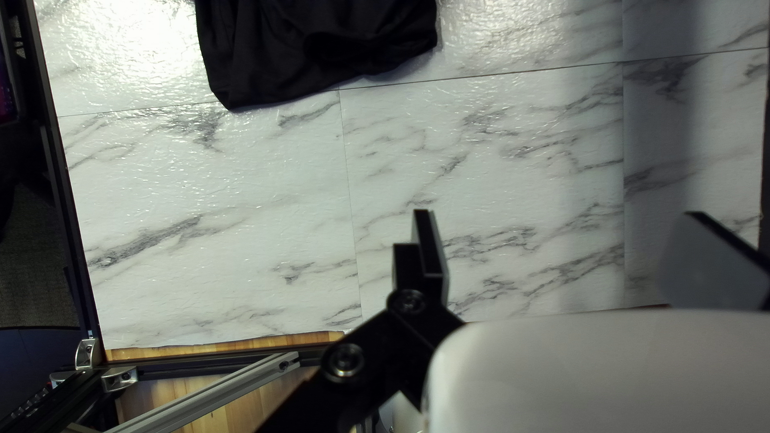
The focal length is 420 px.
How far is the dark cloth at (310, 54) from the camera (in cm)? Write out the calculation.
Actual size ~ 22.6 cm
Endpoints: (202, 54), (418, 54)
Size in pixels = 418 - 202 = 216 px
Depth = focal length * actual size / size in pixels = 420 * 22.6 / 216 = 43.9 cm
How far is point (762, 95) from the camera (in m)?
0.458
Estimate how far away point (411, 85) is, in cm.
45.4
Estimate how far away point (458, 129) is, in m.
0.462
